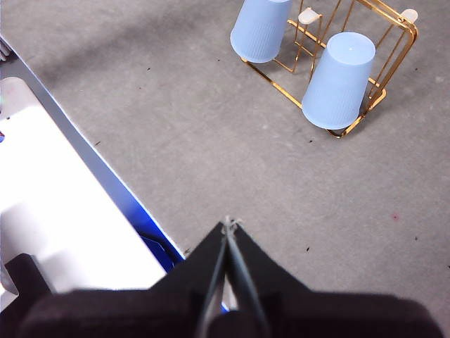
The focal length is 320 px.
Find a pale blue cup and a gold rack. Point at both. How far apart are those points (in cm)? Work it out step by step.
Pale blue cup: pixel (333, 96), depth ≈ 39.7 cm
Gold rack: pixel (392, 17), depth ≈ 37.4 cm
Offset across the image ≈ 10.7 cm
Depth offset = 39.7 − 37.4 = 2.3 cm
Distance = √(offset across the image² + depth offset²) = √(10.7² + 2.3²) = 10.9 cm
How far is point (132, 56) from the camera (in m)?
0.55
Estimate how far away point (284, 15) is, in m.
0.42
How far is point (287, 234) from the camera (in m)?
0.43
